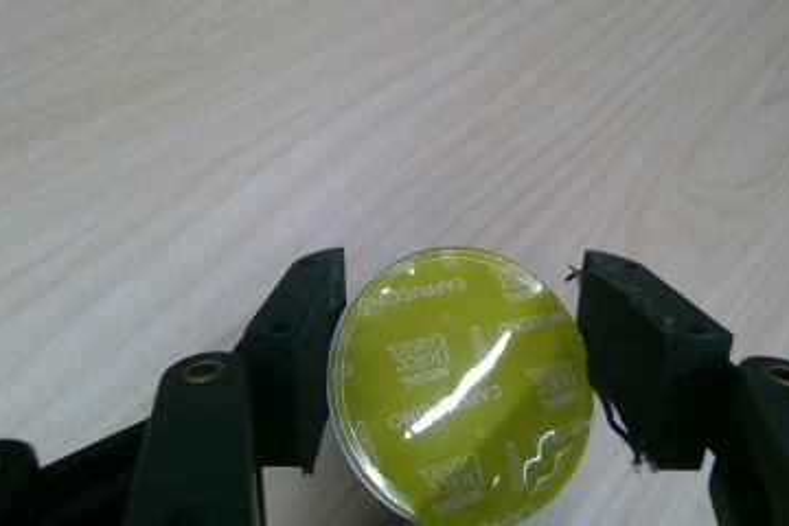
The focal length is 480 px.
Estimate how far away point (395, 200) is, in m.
0.159
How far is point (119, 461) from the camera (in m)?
0.063
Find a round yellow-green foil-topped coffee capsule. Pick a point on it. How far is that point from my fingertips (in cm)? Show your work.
Where the fingertips would meet: pixel (463, 294), depth ~ 11.4 cm
Round yellow-green foil-topped coffee capsule: pixel (463, 404), depth ~ 7.5 cm
Forward = object depth - fingertip depth = 7.5 - 11.4 = -3.9 cm
Right of the fingertips ~ -0.3 cm
Down from the fingertips ~ 1.5 cm
Straight-line distance = sqrt(forward**2 + right**2 + down**2) = sqrt((-3.9)**2 + (-0.3)**2 + 1.5**2) = 4.2 cm
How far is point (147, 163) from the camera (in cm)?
14.9
